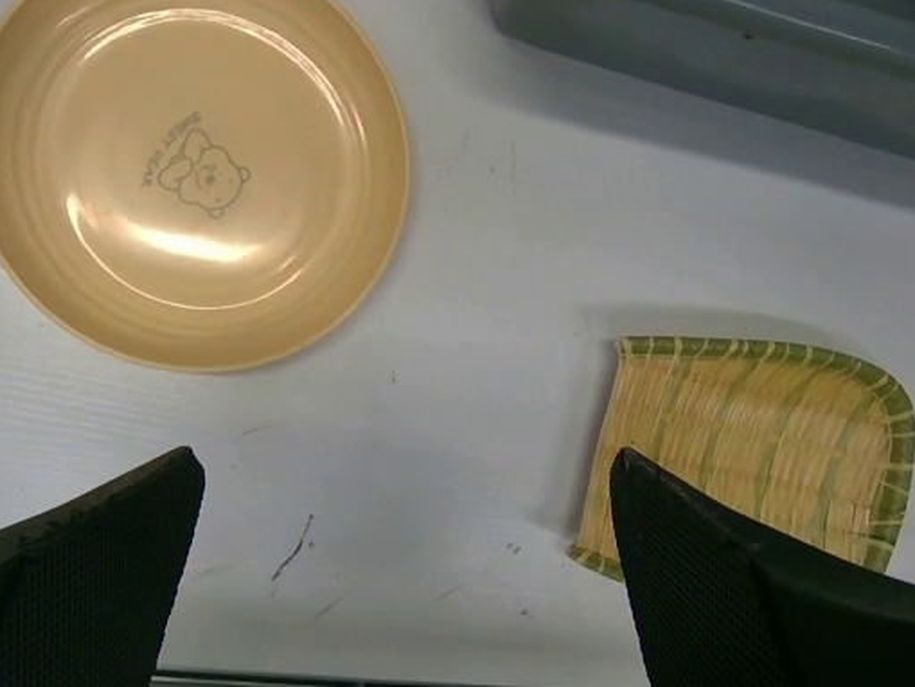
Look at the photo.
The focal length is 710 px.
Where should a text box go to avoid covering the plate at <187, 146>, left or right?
right
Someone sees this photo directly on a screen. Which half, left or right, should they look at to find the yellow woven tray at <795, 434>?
right
